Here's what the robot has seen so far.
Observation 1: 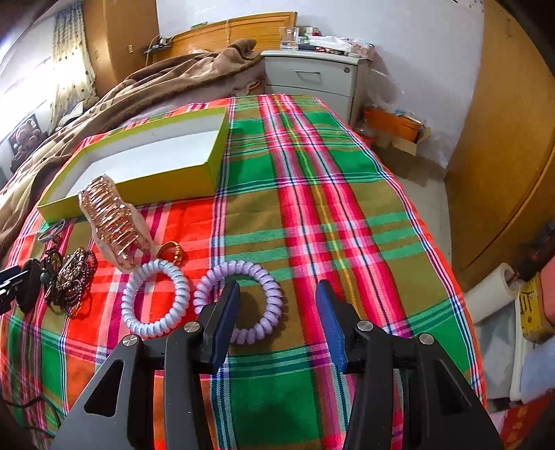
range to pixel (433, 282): 0.120 m
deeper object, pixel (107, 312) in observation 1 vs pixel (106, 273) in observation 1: pixel (106, 273) in observation 1
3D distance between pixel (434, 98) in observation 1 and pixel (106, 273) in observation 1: 1.378 m
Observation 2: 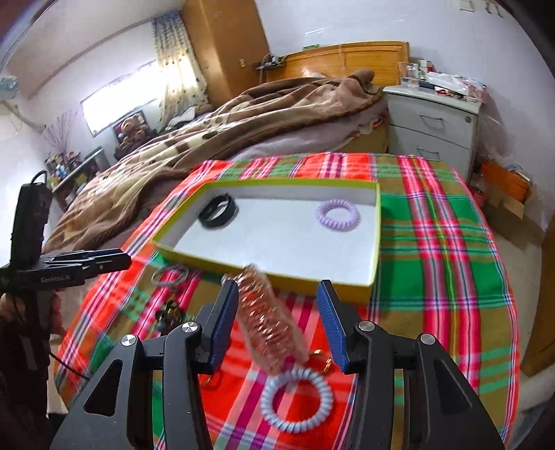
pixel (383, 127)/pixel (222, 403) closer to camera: pixel (222, 403)
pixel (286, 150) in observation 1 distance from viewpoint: 0.217 m
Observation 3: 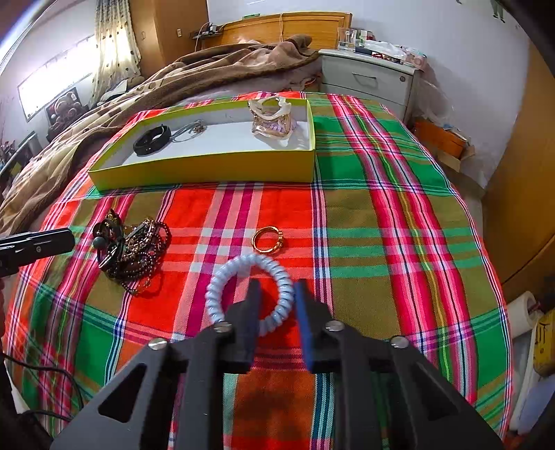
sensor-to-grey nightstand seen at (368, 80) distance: 0.619 m
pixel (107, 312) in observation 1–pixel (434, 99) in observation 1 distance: 1.386 m
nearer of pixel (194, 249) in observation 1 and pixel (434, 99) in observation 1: pixel (194, 249) in observation 1
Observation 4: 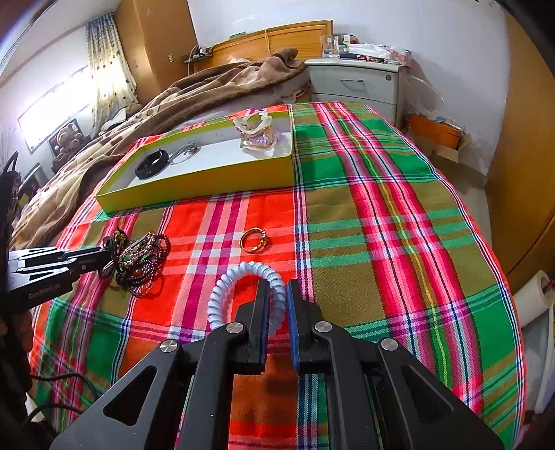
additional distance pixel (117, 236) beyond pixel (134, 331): 0.063 m
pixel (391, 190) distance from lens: 0.177 m
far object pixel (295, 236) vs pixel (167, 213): pixel (167, 213)
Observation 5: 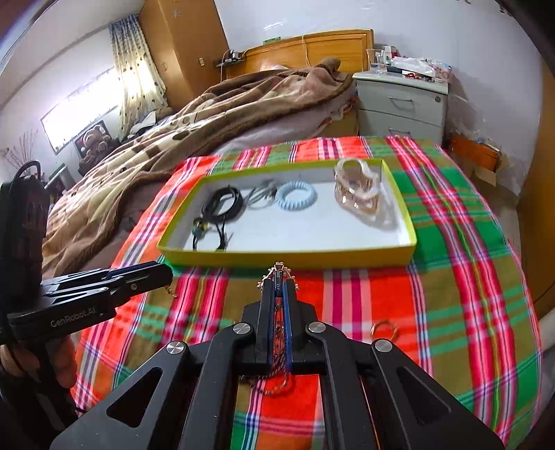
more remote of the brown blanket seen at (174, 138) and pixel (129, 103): pixel (129, 103)
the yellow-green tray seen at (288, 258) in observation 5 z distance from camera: 0.189 m
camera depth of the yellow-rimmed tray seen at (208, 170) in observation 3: 0.180 m
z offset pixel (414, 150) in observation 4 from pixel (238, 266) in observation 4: 0.085 m
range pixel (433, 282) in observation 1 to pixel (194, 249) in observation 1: 0.175 m
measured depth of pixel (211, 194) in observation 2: 0.358 m
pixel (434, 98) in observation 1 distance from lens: 0.730 m
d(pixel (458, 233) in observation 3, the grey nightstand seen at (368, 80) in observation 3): 0.789 m
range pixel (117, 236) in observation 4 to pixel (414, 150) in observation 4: 0.370 m
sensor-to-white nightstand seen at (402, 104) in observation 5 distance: 0.611 m
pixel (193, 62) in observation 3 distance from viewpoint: 0.999 m
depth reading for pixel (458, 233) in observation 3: 0.141 m
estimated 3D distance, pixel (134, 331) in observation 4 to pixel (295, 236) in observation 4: 0.144 m
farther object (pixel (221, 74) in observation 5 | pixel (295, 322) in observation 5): pixel (221, 74) in observation 5
